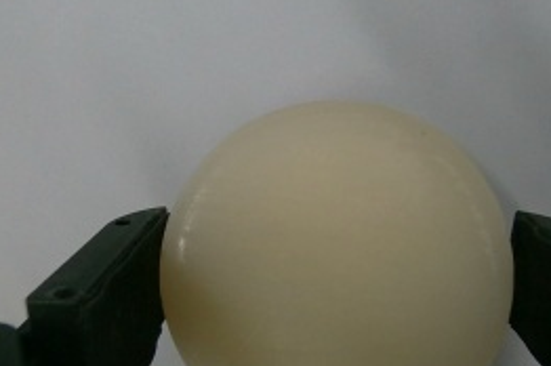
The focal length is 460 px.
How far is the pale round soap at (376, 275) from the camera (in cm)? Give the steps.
Actual span ≈ 6.0 cm
Edge pixels: (162, 275), (512, 275)
Span in the image = 512 - 162 = 350 px
Depth = focal length · actual span / span in the image = 460 · 6.0 / 350 = 7.9 cm
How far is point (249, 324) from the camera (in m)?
0.076
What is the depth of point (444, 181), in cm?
7.5
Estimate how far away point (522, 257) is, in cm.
8.7
